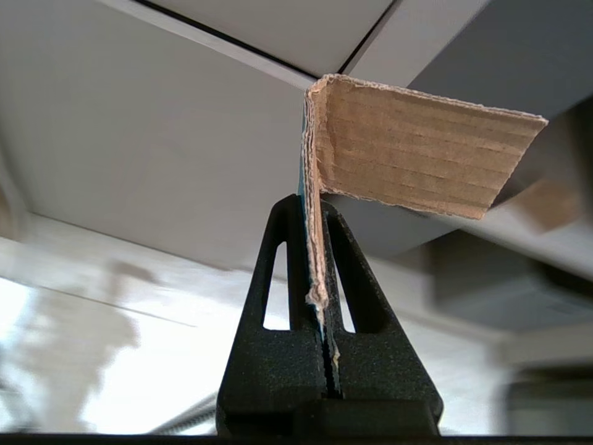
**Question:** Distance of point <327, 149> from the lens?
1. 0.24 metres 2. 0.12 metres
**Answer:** 2

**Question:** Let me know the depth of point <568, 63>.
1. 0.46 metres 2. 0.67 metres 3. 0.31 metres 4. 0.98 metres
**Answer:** 1

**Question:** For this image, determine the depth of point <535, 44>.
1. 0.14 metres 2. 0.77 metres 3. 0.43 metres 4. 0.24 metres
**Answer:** 3

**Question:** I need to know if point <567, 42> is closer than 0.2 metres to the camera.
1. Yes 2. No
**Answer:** 2

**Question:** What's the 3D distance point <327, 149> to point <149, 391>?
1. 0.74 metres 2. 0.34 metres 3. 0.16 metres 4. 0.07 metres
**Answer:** 1

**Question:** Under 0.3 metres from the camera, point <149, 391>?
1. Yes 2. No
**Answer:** 2

